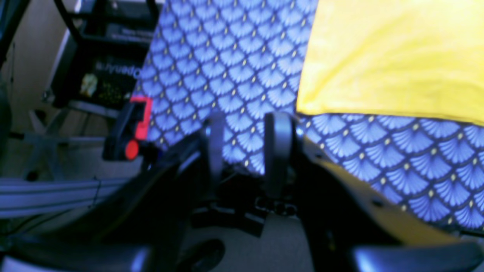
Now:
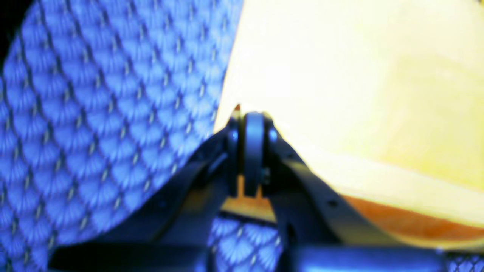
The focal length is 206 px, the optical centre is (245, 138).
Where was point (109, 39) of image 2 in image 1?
out of view
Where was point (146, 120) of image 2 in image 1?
out of view
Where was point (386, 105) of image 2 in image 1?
out of view
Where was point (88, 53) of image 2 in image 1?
out of view
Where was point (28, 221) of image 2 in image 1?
[212, 25]
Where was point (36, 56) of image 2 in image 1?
out of view
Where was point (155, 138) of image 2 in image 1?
out of view
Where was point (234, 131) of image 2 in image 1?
on the gripper
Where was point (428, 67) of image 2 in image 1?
out of view
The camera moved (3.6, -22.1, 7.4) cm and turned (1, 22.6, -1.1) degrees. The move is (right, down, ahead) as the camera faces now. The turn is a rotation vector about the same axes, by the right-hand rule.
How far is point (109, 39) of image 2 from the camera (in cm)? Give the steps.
Same point in image 1: out of view, so can't triangulate
Depth ≈ 20.5 cm
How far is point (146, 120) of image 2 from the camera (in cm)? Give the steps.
Same point in image 1: out of view, so can't triangulate
Depth ≈ 19.8 cm
